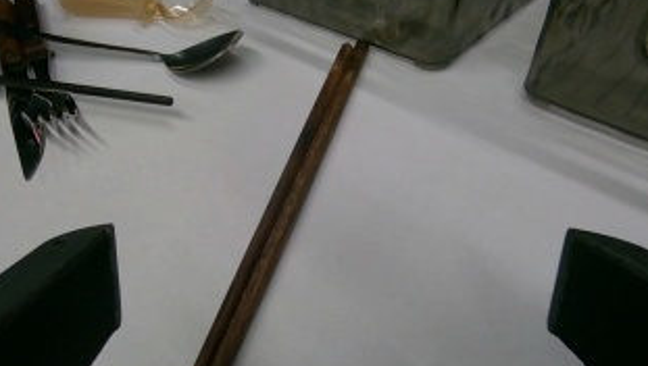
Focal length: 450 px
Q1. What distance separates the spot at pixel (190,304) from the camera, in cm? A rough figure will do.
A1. 15cm from the camera.

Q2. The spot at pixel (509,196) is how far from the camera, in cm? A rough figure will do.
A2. Depth: 17cm.

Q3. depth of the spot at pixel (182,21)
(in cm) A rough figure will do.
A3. About 29cm from the camera.

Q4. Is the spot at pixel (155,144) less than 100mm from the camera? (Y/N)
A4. N.

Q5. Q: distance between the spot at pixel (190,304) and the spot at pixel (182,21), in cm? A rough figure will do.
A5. It's about 21cm.

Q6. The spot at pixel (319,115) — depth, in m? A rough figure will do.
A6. About 0.21m from the camera.

